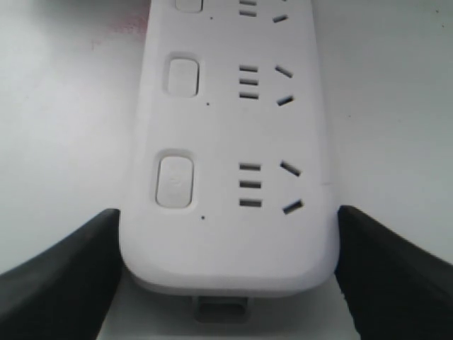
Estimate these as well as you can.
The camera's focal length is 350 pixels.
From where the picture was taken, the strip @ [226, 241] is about ten centimetres away.
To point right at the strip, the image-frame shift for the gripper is up.
